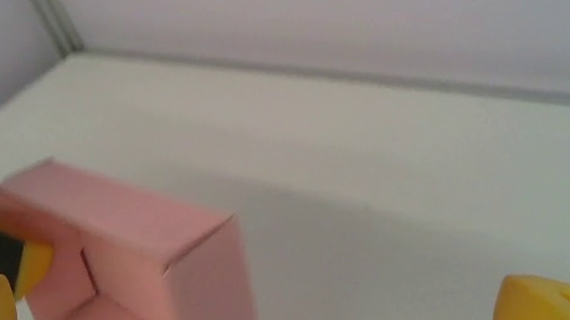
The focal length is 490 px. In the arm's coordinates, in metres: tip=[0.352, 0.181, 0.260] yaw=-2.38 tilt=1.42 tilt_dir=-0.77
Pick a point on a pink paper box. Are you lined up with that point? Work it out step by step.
Pink paper box: at (144, 298)
Spot straight below the gripper: below the picture
Offset right in the picture ≈ -0.113 m
Offset up in the picture ≈ 0.116 m
Picture right, in the arm's axes = (cos(yaw), sin(yaw)) = (cos(-2.38), sin(-2.38)) = (-0.724, -0.690)
Picture up, in the arm's axes = (-sin(yaw), cos(yaw)) = (0.690, -0.724)
Move = offset right · picture right + offset up · picture up = -0.113 · (-0.724, -0.690) + 0.116 · (0.690, -0.724) = (0.162, -0.006) m
Goal = tip + move = (0.352, 0.181) + (0.162, -0.006) = (0.514, 0.175) m
Distance to move = √(0.162² + (-0.006)²) = 0.162 m
Lined up (within 0.02 m)? 0.162 ≥ 0.02, so no
